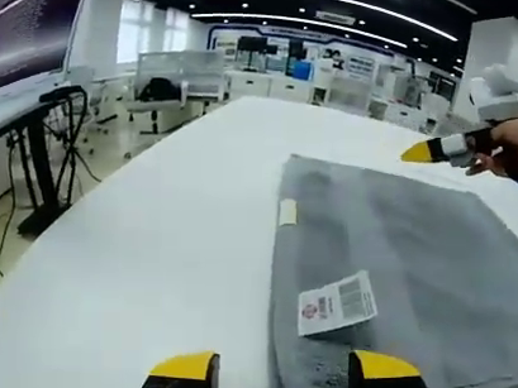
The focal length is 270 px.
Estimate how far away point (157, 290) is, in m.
0.162
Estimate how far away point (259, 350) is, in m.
0.142
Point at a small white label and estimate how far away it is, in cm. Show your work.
Location: (342, 303)
Edge pixels: (299, 314), (371, 293)
Size in the image = sqrt((371 - 299)**2 + (314 - 293)**2) = 75 px
Real size ~ 4.7 cm
Distance from the camera = focal length * real size / size in the image = 270 * 4.7 / 75 = 16.9 cm
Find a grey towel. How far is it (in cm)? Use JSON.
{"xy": [471, 310], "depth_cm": 19.0}
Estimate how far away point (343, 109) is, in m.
2.504
